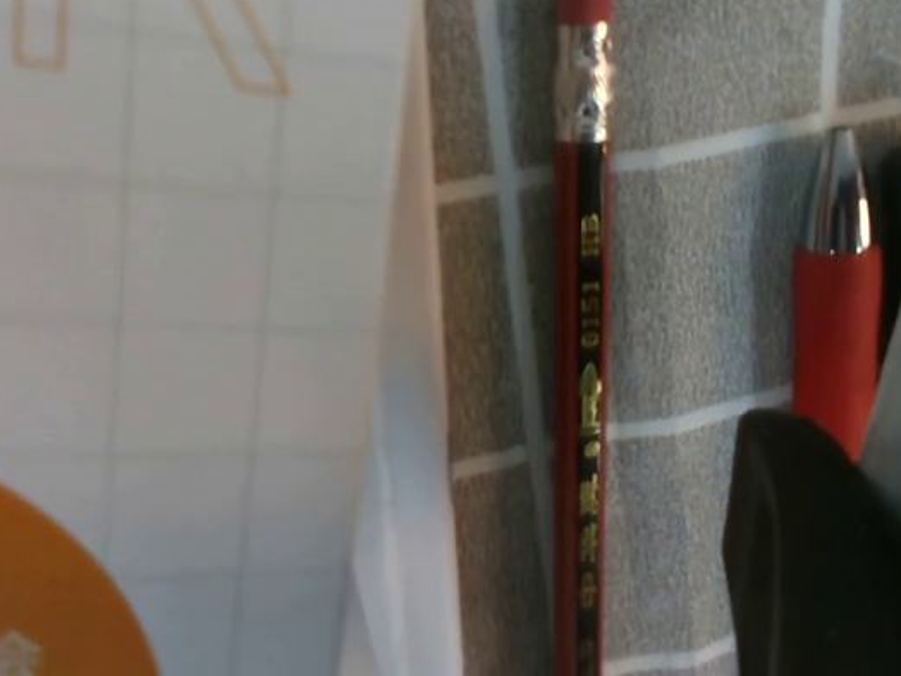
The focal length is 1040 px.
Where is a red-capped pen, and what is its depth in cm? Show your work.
Position in the image: (836, 267)
Edges: (794, 293), (880, 294)
Apparent size = sqrt((880 - 794)^2 + (294 - 293)^2) = 86 px
Physical size ≈ 1.1 cm
Distance from the camera = focal length * physical size / apparent size = 1040 * 1.1 / 86 = 13.3 cm
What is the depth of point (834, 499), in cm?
9.3
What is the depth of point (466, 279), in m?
0.140
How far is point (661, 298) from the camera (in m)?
0.149
